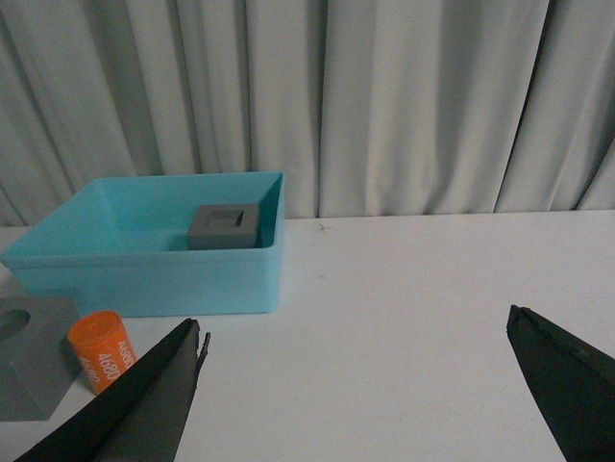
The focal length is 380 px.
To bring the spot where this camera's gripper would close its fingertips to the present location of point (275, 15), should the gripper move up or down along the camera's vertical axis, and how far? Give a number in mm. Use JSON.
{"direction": "up", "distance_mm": 318}

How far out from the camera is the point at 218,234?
49.7cm

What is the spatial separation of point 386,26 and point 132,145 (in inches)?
17.21

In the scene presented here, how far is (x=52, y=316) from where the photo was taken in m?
0.37

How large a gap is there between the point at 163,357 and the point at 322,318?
410 millimetres

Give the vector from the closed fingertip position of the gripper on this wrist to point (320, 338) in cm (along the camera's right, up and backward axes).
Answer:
(0.7, -9.9, -35.2)

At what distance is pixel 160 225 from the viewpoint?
26.33 inches

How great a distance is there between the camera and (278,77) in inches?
22.01

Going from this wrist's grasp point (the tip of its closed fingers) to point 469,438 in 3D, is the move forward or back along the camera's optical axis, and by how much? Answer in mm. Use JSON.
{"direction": "forward", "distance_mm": 242}

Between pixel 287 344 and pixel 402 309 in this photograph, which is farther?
pixel 402 309

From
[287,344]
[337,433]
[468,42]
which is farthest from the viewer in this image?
[468,42]

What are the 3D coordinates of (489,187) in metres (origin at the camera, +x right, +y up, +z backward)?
(0.317, 0.084, -0.666)

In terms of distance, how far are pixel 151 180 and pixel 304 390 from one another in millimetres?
428

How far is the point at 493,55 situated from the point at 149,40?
0.48 metres

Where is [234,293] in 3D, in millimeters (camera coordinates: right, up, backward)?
(-89, -70, -465)

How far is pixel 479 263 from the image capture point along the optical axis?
57.0cm

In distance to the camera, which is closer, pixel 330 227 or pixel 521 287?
pixel 521 287

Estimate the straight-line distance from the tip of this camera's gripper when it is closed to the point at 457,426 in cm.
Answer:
32.4

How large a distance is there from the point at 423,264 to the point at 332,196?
200 mm

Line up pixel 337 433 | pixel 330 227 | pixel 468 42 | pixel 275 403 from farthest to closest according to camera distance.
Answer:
pixel 330 227 > pixel 468 42 > pixel 275 403 > pixel 337 433

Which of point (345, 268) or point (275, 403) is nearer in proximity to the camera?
point (275, 403)

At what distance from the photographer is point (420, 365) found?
414mm

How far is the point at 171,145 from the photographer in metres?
0.61

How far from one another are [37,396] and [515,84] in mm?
699

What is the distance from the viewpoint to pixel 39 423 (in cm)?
36.6

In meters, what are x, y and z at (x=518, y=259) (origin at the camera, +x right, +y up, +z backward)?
(0.318, -0.036, -0.576)

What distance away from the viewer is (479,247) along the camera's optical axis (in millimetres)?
604
